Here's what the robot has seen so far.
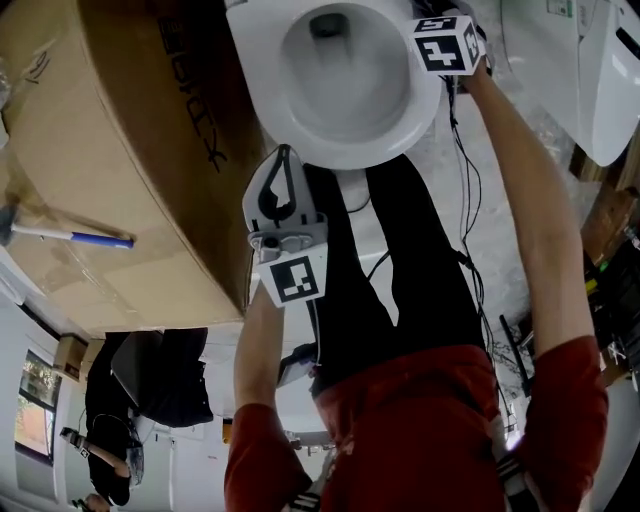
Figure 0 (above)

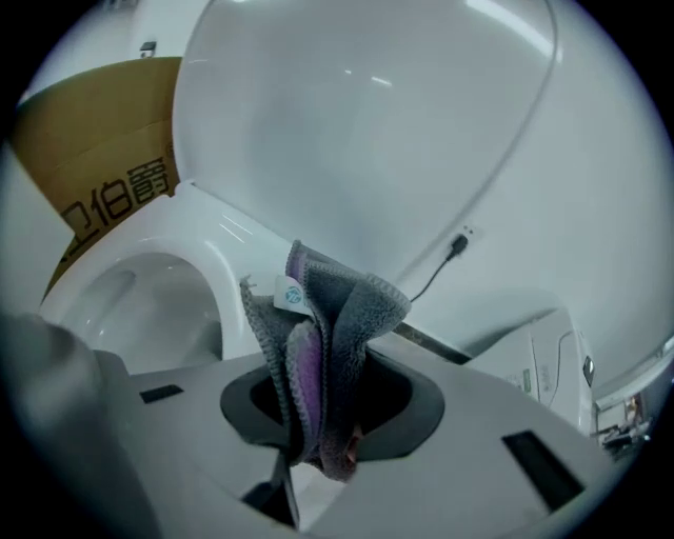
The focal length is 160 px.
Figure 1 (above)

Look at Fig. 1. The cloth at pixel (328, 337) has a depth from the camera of 3.1 inches.
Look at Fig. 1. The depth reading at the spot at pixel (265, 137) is 3.8 inches.
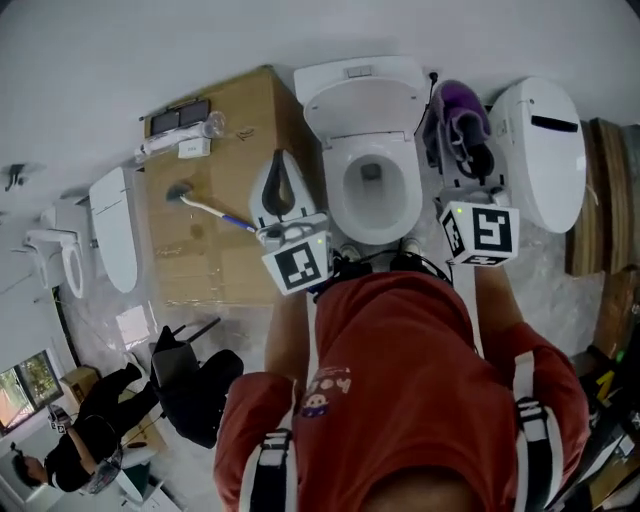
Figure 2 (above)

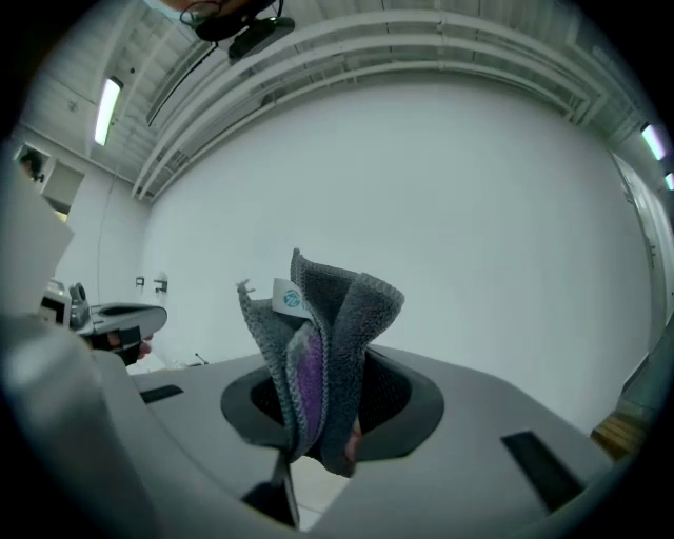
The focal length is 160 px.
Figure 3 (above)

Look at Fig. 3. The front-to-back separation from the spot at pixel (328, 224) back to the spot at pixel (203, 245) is 9.8 inches.
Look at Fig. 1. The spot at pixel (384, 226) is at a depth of 3.8 inches.
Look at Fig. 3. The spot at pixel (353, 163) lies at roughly 26.1 inches from the camera.
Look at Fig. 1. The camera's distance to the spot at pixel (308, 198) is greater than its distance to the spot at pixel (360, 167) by 1.0 inches.
